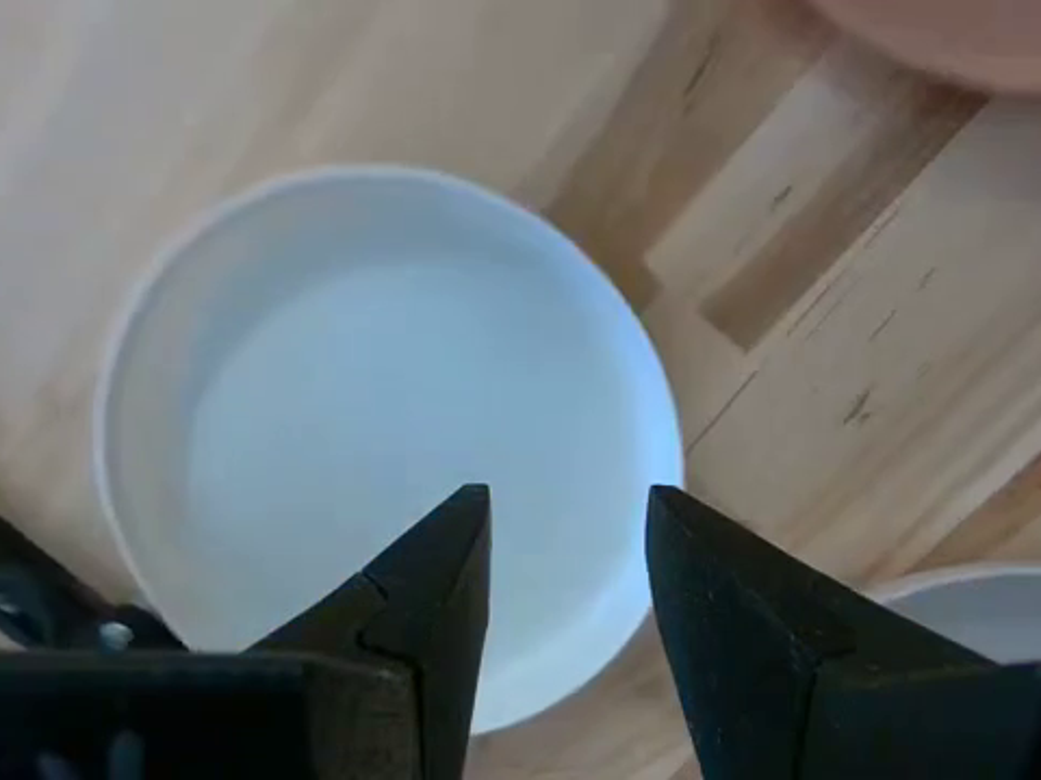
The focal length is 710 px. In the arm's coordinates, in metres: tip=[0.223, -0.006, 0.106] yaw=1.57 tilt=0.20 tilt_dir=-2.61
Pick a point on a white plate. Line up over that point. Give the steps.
White plate: at (382, 349)
Spot straight below the gripper: (586, 393)
Offset right in the picture ≈ -0.066 m
Offset up in the picture ≈ 0.014 m
Picture right, in the arm's axes = (cos(yaw), sin(yaw)) = (cos(1.57), sin(1.57)) = (0.001, 1.000)
Picture up, in the arm's axes = (-sin(yaw), cos(yaw)) = (-1.000, 0.001)
Move = offset right × picture right + offset up × picture up = -0.066 × (0.001, 1.000) + 0.014 × (-1.000, 0.001) = (-0.014, -0.066) m
Goal = tip + move = (0.223, -0.006) + (-0.014, -0.066) = (0.209, -0.072) m
Distance to move = √((-0.014)² + (-0.066)²) = 0.067 m
Lined up to begin with (within 0.02 m)? 0.067 ≥ 0.02, so no
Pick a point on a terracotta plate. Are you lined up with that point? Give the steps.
Terracotta plate: at (998, 44)
Spot straight below the gripper: (586, 393)
Offset right in the picture ≈ 0.115 m
Offset up in the picture ≈ 0.101 m
Picture right, in the arm's axes = (cos(yaw), sin(yaw)) = (cos(1.57), sin(1.57)) = (0.001, 1.000)
Picture up, in the arm's axes = (-sin(yaw), cos(yaw)) = (-1.000, 0.001)
Move = offset right × picture right + offset up × picture up = 0.115 × (0.001, 1.000) + 0.101 × (-1.000, 0.001) = (-0.101, 0.115) m
Goal = tip + move = (0.223, -0.006) + (-0.101, 0.115) = (0.122, 0.109) m
Distance to move = √((-0.101)² + 0.115²) = 0.153 m
Lined up (within 0.02 m)? 0.153 ≥ 0.02, so no
